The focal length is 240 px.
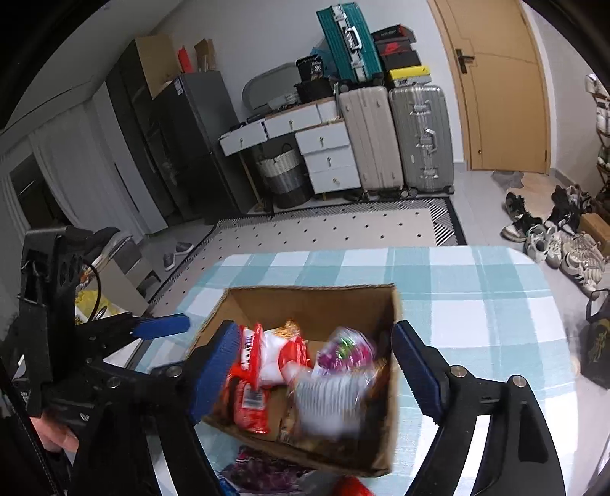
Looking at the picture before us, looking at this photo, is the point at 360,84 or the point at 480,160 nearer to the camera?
the point at 360,84

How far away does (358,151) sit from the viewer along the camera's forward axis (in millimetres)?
1349

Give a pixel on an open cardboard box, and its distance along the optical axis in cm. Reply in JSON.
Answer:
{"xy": [317, 301], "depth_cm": 23.2}

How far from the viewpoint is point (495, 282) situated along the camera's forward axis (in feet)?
0.855

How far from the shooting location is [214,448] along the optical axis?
196 millimetres

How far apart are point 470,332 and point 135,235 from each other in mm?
3533

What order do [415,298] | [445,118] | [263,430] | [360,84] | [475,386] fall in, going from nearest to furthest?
[475,386], [263,430], [415,298], [445,118], [360,84]

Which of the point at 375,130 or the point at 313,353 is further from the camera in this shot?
the point at 375,130

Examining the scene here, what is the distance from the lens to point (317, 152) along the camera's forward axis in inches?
56.41

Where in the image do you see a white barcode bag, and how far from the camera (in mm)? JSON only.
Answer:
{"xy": [328, 397], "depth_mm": 156}

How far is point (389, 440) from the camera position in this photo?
9.9cm

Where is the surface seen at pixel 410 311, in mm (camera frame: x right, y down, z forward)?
(122, 60, 282)

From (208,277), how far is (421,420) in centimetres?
48.9

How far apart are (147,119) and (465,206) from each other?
2.769 m

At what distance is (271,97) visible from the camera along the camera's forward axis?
5.022 feet

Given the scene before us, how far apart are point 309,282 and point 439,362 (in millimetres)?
318

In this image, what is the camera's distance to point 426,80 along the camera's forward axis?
98.6 cm

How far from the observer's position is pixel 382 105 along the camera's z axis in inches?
43.22

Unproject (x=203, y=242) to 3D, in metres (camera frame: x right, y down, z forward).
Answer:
(-0.959, -0.185, 1.834)
